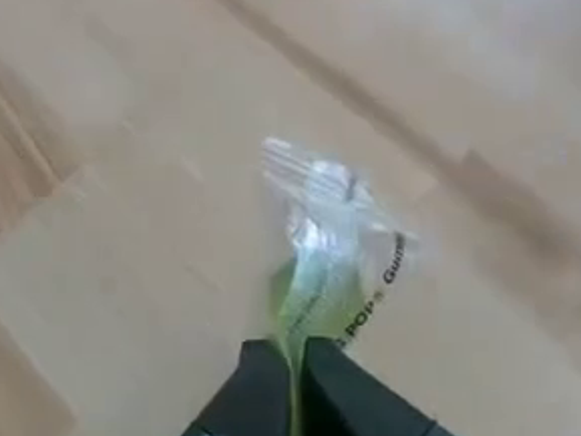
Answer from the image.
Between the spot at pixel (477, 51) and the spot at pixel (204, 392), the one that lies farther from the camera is the spot at pixel (477, 51).
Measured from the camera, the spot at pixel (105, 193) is 6 inches away.
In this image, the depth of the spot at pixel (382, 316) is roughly 6 inches.
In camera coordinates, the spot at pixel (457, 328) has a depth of 6 inches.
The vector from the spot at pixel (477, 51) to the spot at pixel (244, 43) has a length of 2 inches.
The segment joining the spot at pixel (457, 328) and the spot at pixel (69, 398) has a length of 3 inches.
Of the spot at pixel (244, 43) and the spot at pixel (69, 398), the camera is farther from the spot at pixel (244, 43).
